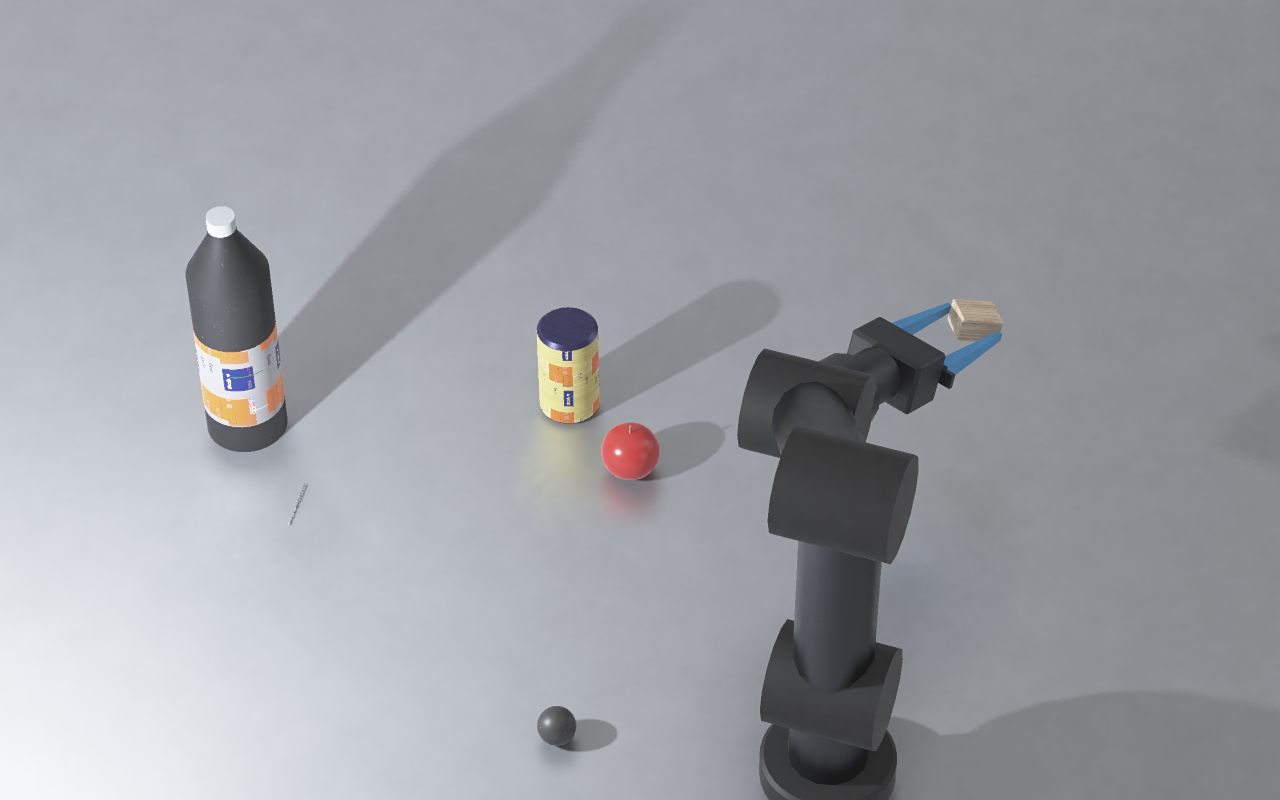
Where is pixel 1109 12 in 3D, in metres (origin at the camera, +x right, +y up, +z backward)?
(0.578, 0.477, -4.292)

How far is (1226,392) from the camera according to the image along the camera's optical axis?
12.614ft

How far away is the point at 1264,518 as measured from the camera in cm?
371.6

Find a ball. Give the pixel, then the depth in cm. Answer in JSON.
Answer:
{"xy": [556, 725], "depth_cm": 348.6}

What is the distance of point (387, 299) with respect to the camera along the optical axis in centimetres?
395.7

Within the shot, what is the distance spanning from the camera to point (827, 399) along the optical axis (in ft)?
11.078

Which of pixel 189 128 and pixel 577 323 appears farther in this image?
pixel 189 128

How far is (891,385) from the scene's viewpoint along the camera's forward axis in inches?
139.51

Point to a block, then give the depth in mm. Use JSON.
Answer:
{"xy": [973, 319], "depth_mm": 3678}

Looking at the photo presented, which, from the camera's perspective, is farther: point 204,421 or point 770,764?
point 204,421

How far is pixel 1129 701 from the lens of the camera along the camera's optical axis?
3.546 meters

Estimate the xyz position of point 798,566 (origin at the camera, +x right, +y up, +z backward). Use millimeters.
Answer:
(148, -155, -3251)

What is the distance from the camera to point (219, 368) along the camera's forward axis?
370.5 cm

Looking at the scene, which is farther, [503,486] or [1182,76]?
[1182,76]

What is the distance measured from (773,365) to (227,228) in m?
0.592

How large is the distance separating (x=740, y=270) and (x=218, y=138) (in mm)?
658

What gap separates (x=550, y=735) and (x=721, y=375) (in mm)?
556

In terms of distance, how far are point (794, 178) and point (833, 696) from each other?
36.75 inches

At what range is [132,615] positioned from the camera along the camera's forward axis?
363.7 centimetres
